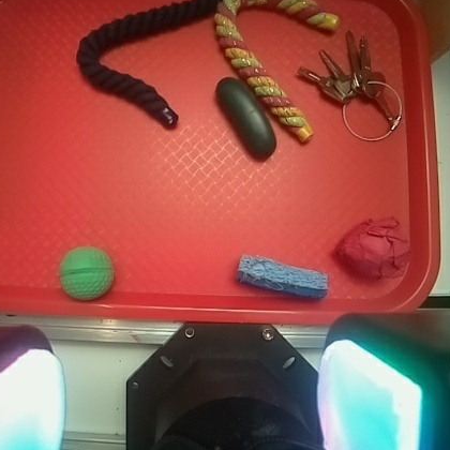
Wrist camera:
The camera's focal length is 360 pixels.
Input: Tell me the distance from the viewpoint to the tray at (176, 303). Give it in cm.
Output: Around 26.6cm.
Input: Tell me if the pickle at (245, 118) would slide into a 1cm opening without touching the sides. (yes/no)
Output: No.
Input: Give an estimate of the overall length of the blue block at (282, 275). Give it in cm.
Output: Around 6.6cm.
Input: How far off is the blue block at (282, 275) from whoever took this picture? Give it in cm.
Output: Around 25.7cm.
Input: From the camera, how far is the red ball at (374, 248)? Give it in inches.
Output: Around 10.0in.
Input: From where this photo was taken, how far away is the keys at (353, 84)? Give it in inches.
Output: Around 11.3in.
